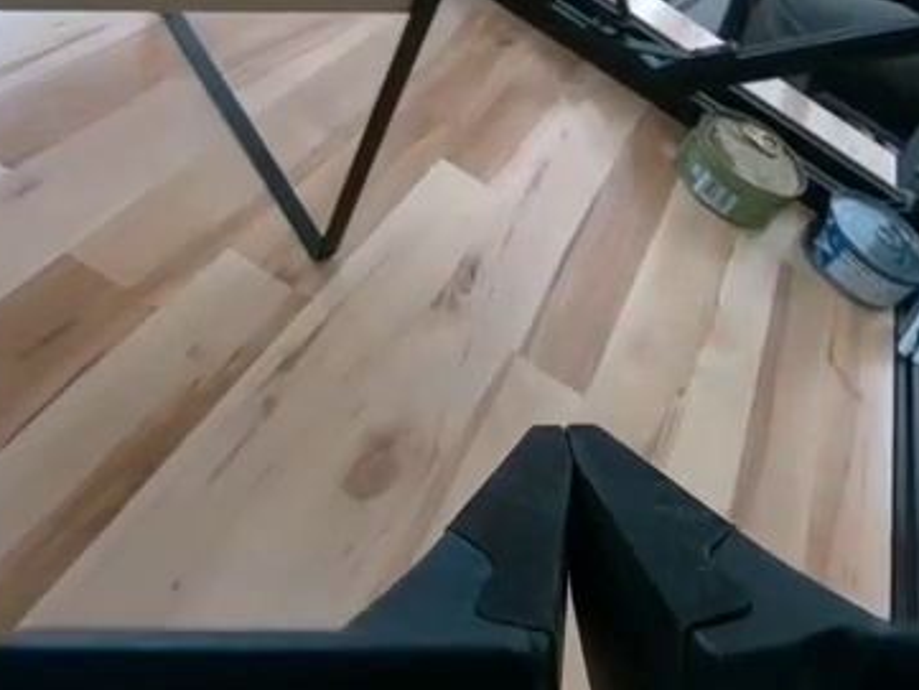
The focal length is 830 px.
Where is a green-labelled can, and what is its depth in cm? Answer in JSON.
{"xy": [742, 176], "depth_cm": 55.2}
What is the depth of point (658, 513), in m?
0.078
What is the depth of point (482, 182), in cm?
48.0
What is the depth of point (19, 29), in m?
0.398
